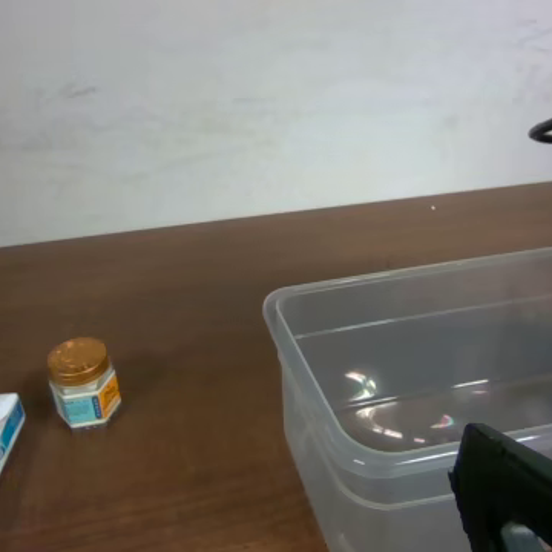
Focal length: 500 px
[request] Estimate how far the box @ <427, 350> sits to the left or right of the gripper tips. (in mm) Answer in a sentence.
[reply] The lateral move that lines the hand up with the box @ <427, 350> is 135 millimetres to the right.
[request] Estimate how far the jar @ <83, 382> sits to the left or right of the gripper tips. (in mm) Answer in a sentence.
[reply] The lateral move that lines the hand up with the jar @ <83, 382> is 87 millimetres to the left.
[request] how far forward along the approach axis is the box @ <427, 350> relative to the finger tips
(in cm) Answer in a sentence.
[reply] The gripper's remaining advance to be level with the box @ <427, 350> is 19.9 centimetres.
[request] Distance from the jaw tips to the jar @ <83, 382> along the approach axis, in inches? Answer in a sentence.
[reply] In the pointing direction, the distance still to close between the jaws and the jar @ <83, 382> is 7.3 inches.
